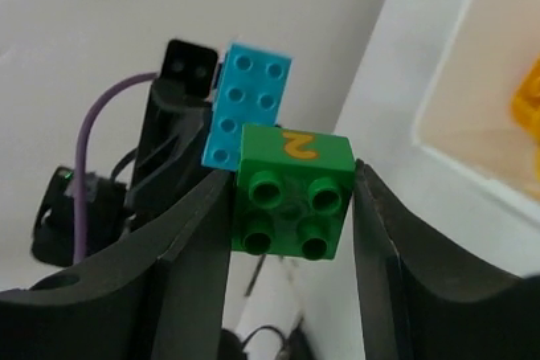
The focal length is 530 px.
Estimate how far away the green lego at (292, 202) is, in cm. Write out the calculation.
Real size ≈ 3.5 cm
Endpoints: (286, 254), (301, 131)
Apparent size = √((301 - 286)² + (254 - 131)²) = 124 px
Distance = focal length × real size / apparent size = 530 × 3.5 / 124 = 15.0 cm
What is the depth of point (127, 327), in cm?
6.1
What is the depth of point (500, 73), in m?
0.34
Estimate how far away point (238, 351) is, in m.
0.49
